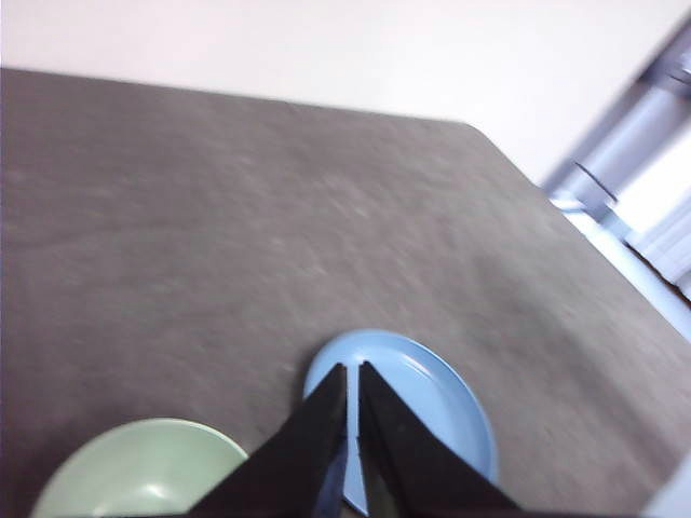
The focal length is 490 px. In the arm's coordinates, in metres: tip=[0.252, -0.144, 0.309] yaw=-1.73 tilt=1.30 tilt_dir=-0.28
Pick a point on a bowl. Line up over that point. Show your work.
Bowl: at (140, 475)
Spot straight below the gripper: below the image
Gap right in the image ≈ -0.049 m
Gap up in the image ≈ 0.104 m
Image right, in the arm's axes = (cos(yaw), sin(yaw)) = (cos(-1.73), sin(-1.73)) = (-0.159, -0.987)
Image up, in the arm's axes = (-sin(yaw), cos(yaw)) = (0.987, -0.159)
Move = gap right × image right + gap up × image up = -0.049 × (-0.159, -0.987) + 0.104 × (0.987, -0.159) = (0.110, 0.032) m
New position = tip + move = (0.252, -0.144) + (0.110, 0.032) = (0.362, -0.112) m
Distance to move = √(0.110² + 0.032²) = 0.115 m
Lined up to begin with (within 0.02 m)? 0.115 ≥ 0.02, so no
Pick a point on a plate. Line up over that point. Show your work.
Plate: at (432, 406)
Spot straight below the gripper: below the image
Gap right in the image ≈ 0.209 m
Gap up in the image ≈ 0.237 m
Image right, in the arm's axes = (cos(yaw), sin(yaw)) = (cos(-1.73), sin(-1.73)) = (-0.159, -0.987)
Image up, in the arm's axes = (-sin(yaw), cos(yaw)) = (0.987, -0.159)
Move = gap right × image right + gap up × image up = 0.209 × (-0.159, -0.987) + 0.237 × (0.987, -0.159) = (0.201, -0.244) m
New position = tip + move = (0.252, -0.144) + (0.201, -0.244) = (0.453, -0.388) m
Distance to move = √(0.201² + (-0.244)²) = 0.316 m
Lined up to begin with (within 0.02 m)? 0.316 ≥ 0.02, so no
